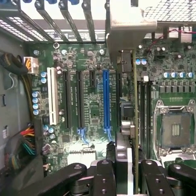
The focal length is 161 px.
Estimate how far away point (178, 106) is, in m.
0.264
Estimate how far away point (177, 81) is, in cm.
26.4
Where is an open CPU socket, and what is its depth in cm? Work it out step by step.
Location: (175, 128)
Opposite edges: (174, 105), (176, 158)
Apparent size = √((176 - 174)² + (158 - 105)²) = 53 px
Actual size ≈ 8.7 cm
Distance = focal length · actual size / apparent size = 161 · 8.7 / 53 = 26.4 cm
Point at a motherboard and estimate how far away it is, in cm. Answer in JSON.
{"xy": [91, 110], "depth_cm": 25.8}
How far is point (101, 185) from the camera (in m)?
0.078
